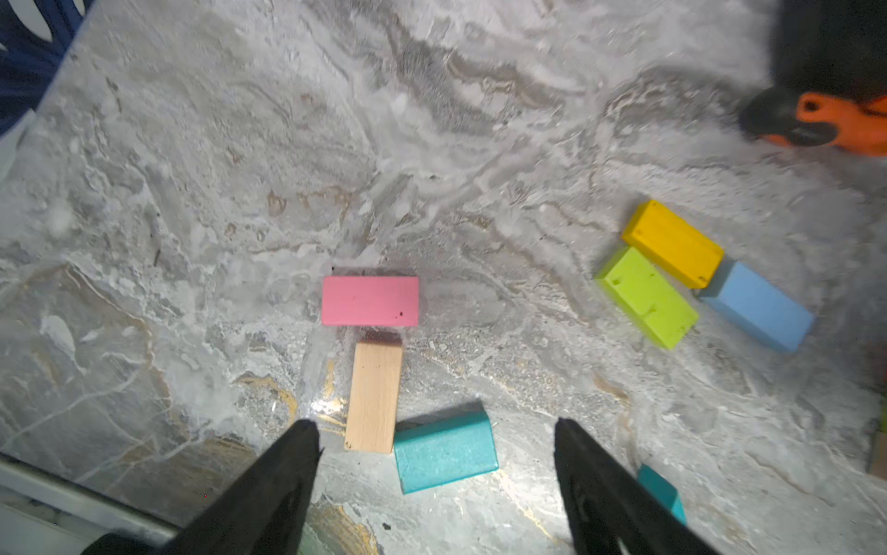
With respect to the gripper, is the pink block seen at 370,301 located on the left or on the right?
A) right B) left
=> B
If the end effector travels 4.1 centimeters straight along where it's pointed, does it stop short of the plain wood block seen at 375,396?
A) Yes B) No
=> A
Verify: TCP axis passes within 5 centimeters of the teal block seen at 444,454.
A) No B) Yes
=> A
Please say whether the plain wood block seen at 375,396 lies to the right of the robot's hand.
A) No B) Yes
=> A
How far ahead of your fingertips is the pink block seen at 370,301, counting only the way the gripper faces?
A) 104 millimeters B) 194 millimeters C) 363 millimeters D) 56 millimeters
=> A
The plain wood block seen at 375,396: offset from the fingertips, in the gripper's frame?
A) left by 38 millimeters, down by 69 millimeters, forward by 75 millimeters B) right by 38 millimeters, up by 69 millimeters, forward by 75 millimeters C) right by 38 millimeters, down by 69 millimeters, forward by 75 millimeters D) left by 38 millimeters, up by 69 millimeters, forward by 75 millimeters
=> A
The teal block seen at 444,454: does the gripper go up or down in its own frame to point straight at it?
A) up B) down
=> B
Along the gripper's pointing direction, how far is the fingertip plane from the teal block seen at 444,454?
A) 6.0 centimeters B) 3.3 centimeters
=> A
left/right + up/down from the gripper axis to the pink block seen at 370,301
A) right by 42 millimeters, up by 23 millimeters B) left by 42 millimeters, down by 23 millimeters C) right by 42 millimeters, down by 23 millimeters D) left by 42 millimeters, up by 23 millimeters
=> B
